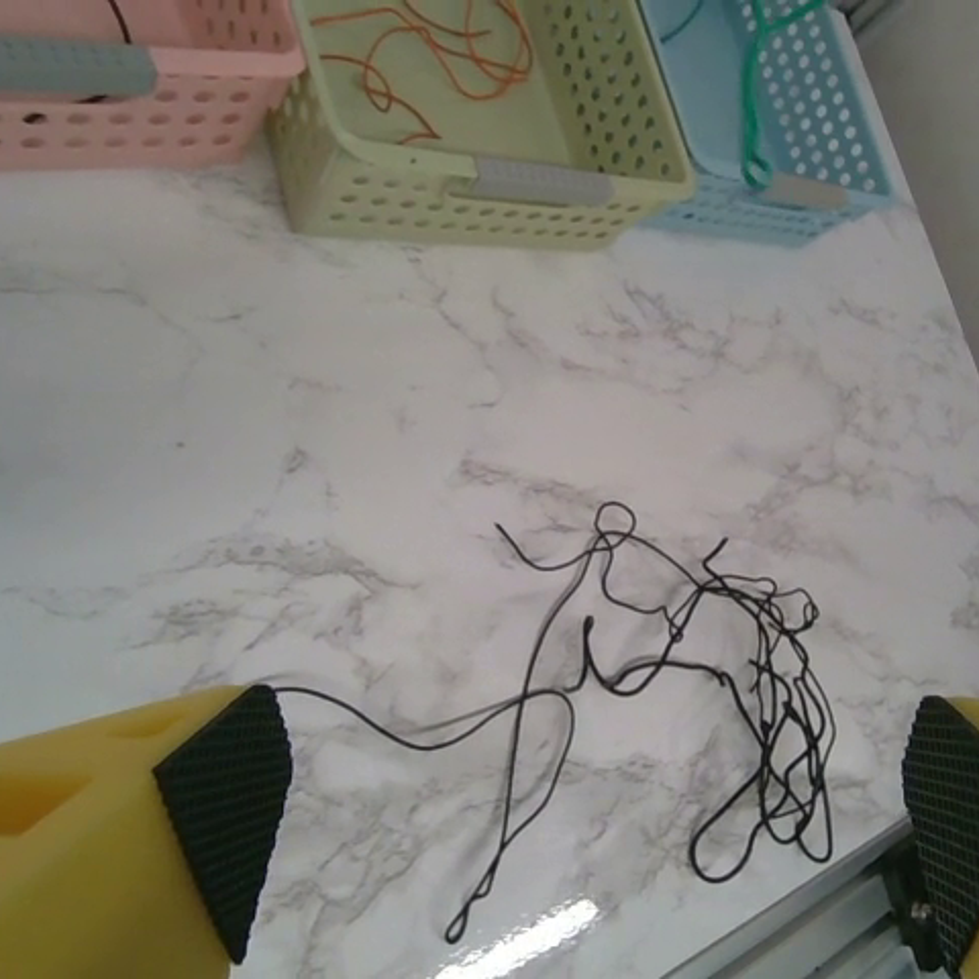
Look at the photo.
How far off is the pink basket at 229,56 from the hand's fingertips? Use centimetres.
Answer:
~31 centimetres
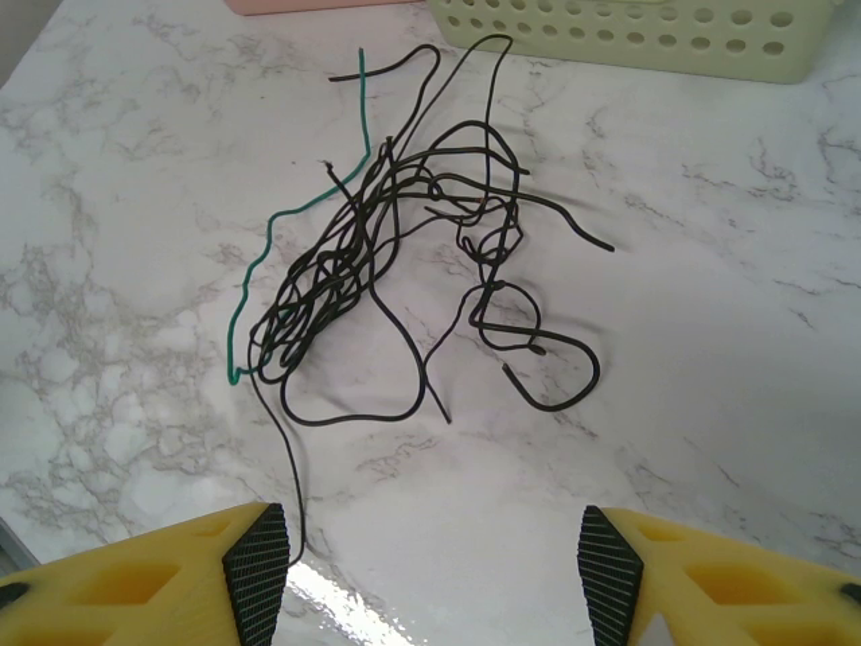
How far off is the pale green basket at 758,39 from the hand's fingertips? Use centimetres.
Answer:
~25 centimetres
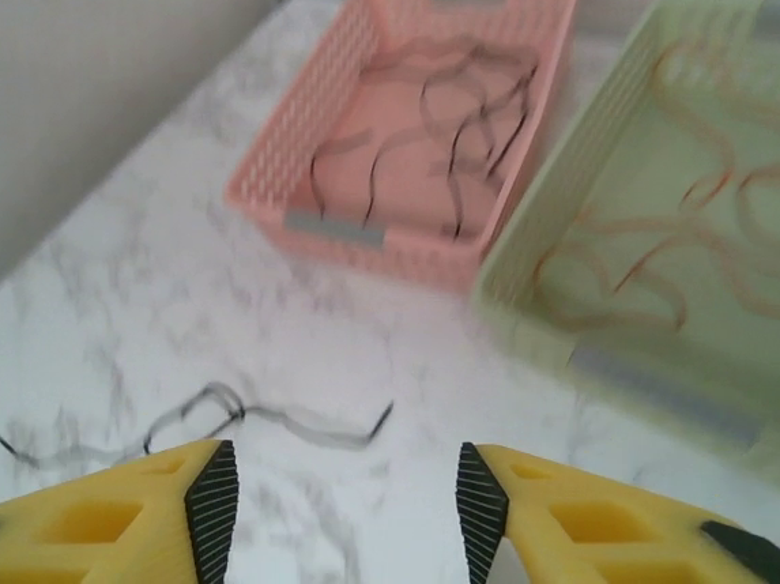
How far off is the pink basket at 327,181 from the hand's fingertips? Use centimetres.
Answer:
~42 centimetres
